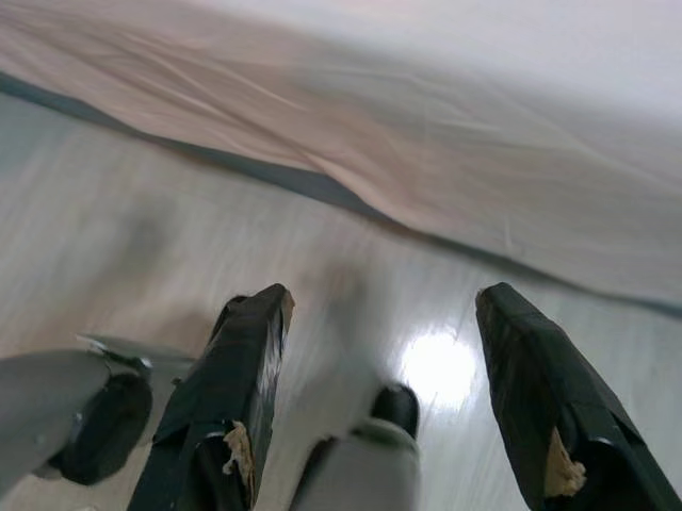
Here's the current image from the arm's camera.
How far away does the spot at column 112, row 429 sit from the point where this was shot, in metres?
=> ~0.323 m
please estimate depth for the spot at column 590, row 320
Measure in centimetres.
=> ~57.4 cm
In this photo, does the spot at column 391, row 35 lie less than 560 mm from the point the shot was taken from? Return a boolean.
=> true
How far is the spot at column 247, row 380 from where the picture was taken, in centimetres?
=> ~6.9 cm
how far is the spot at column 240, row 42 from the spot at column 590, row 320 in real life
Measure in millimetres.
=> ~552 mm
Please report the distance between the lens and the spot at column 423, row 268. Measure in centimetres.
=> ~62.7 cm
